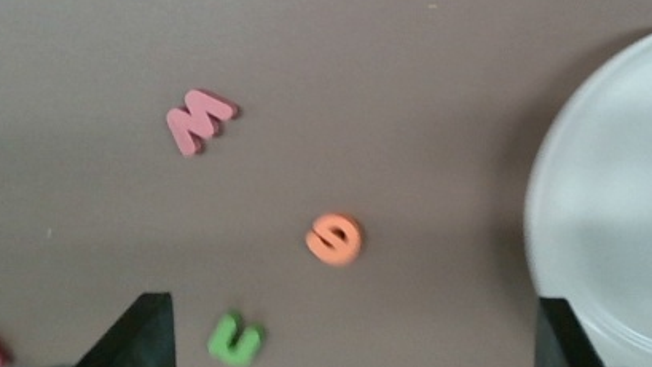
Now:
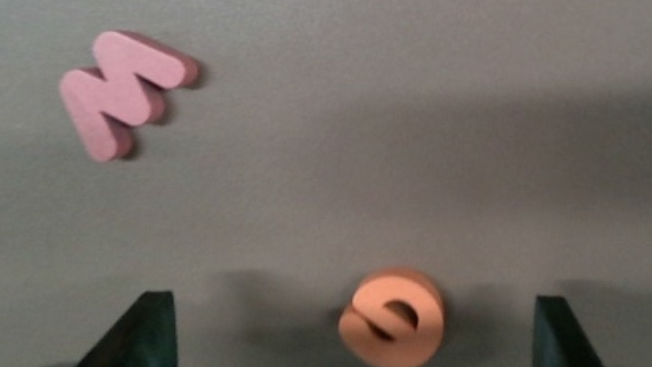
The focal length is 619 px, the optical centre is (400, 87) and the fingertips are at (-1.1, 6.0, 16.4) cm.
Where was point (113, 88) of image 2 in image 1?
[194, 118]
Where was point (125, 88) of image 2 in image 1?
[200, 119]
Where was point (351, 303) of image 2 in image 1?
[312, 229]
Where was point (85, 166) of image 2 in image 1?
[176, 157]
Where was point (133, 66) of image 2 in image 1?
[205, 107]
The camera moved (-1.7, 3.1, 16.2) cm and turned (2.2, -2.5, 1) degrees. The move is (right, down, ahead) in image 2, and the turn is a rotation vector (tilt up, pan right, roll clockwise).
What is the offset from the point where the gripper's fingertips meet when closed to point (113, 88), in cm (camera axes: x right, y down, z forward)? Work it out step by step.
Match in image 1: (194, 118)
Lens distortion: small
Corrected for the turn = (194, 118) rotated by (-2.2, 2.5, -1) degrees = (224, 145)
Shift in x = 224 - 113 = 111 px
Pixels from centre = 224 - 400 = -176 px
Depth = (focal length * move right - pixels from centre * move ahead) / shift = (619 * (-1.7) - (-176) * 16.2) / 111 = (-1052.3 - (-2851.2)) / 111 = 1798.9 / 111 = 16.2 cm
Right of the camera = (x - centre x) * depth / focal length = (113 - 400) * 16.2 / 619 = -7.5 cm
Down from the camera = (y - centre y) * depth / focal length = (88 - 87) * 16.2 / 619 = 0.0 cm
Offset = (right, down, depth) - fingertips = (-7.5, 0.0, 16.2) - (-1.1, 6.0, 16.4) = (-6.4, -6.0, -0.2) cm
Between the fingers? no
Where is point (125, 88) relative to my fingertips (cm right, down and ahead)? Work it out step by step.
Match in image 1: (200, 119)
Lens distortion: small
Corrected for the turn = (200, 119) rotated by (-2.2, 2.5, -1) degrees = (230, 146)
Shift in x = 230 - 125 = 105 px
Pixels from centre = 230 - 400 = -170 px
Depth = (focal length * move right - pixels from centre * move ahead) / shift = (619 * (-1.7) - (-170) * 16.2) / 105 = (-1052.3 - (-2754)) / 105 = 1701.7 / 105 = 16.2 cm
Right of the camera = (x - centre x) * depth / focal length = (125 - 400) * 16.2 / 619 = -7.2 cm
Down from the camera = (y - centre y) * depth / focal length = (88 - 87) * 16.2 / 619 = 0.0 cm
Offset = (right, down, depth) - fingertips = (-7.2, 0.0, 16.2) - (-1.1, 6.0, 16.4) = (-6.1, -6.0, -0.2) cm
Between the fingers? no
